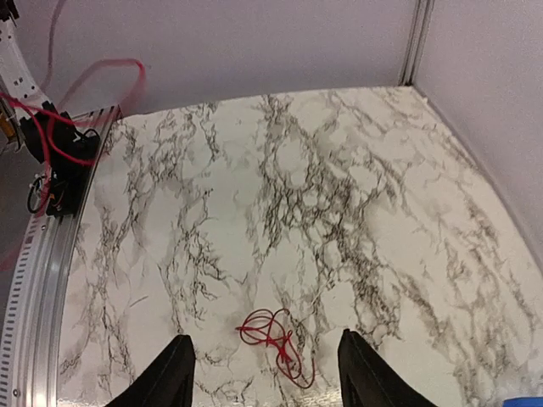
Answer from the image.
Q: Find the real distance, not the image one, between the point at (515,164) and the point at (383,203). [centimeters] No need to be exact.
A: 27 cm.
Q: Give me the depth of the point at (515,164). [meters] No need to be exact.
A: 0.37 m.
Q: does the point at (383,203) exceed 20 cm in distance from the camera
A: Yes.
